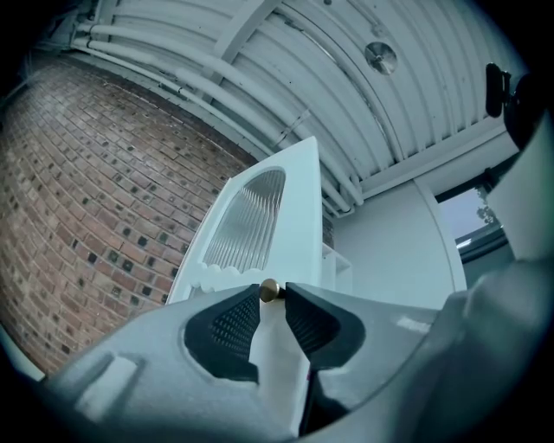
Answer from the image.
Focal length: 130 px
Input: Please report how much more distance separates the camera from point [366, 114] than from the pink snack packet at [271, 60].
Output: I can't tell, because I don't see any pink snack packet.
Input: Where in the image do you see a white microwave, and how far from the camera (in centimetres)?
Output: This photo doesn't show any white microwave.
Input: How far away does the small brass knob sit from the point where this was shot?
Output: 10.7 cm
